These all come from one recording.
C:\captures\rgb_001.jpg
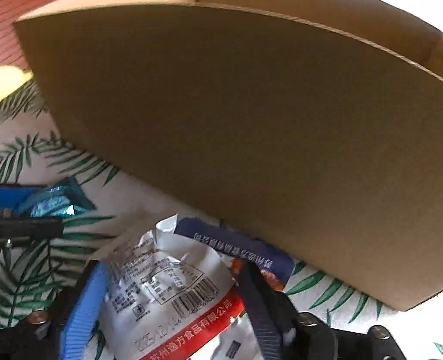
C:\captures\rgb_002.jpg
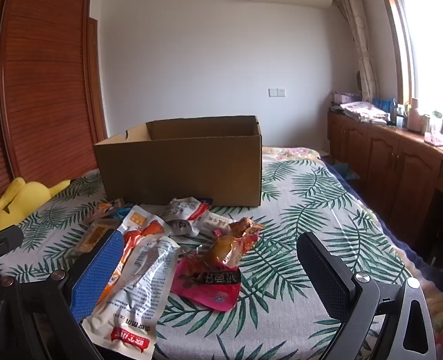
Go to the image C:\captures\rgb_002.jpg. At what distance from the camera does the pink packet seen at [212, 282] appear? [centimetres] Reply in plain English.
Looks like 20cm.
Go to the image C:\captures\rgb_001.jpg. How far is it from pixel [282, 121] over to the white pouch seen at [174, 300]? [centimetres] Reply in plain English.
They're about 8cm apart.
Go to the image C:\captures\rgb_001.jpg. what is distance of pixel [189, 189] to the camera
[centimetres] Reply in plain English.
Approximately 15cm.
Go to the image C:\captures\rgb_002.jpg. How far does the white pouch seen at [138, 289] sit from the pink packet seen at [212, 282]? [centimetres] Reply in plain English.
Close to 8cm.
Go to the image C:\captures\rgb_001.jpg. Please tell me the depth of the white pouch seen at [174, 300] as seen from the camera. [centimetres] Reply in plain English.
Roughly 10cm from the viewpoint.
